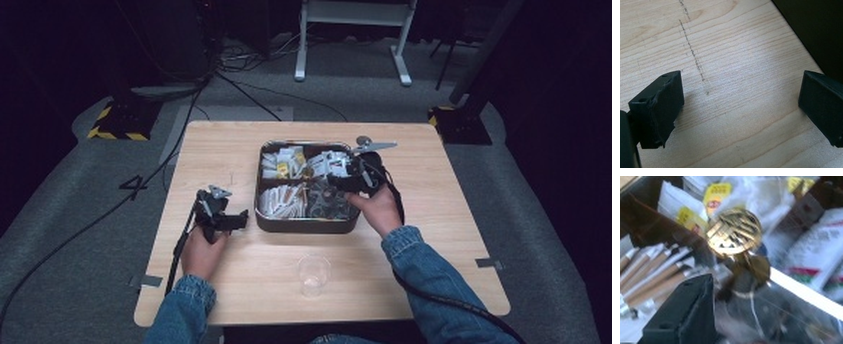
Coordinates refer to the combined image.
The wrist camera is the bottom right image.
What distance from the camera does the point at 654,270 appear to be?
230 mm

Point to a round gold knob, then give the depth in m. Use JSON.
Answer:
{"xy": [734, 232], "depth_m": 0.170}

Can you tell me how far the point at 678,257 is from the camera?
0.751ft

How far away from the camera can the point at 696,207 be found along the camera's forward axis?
245 millimetres

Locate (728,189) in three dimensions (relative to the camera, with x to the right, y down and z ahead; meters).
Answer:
(-0.001, -0.057, 0.243)

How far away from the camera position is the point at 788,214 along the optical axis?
0.702 ft

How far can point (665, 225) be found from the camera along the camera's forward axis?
0.790 ft

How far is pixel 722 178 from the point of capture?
10.45 inches

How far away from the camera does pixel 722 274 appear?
19.3 cm

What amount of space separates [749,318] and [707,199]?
0.122 m

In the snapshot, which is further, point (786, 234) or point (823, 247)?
point (786, 234)

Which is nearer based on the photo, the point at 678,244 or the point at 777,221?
the point at 777,221

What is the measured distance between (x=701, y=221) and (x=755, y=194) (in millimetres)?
48

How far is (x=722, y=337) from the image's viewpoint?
0.168m

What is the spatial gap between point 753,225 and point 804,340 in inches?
2.77

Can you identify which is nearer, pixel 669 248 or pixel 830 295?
pixel 830 295

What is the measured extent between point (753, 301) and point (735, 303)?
0.012 meters

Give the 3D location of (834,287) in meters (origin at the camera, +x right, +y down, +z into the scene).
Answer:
(0.064, 0.017, 0.175)
